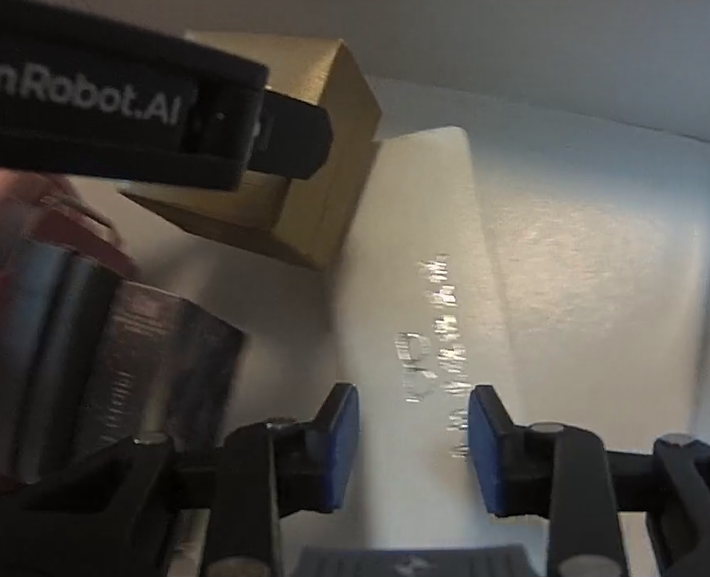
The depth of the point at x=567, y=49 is 8.0 inches.
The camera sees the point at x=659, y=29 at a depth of 6.9 inches.
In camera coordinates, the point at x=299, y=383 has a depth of 8.9 inches.
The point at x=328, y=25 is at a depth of 9.6 inches.
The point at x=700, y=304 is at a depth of 7.9 inches.
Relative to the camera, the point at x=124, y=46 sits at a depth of 3.4 inches.
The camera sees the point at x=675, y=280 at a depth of 8.0 inches.
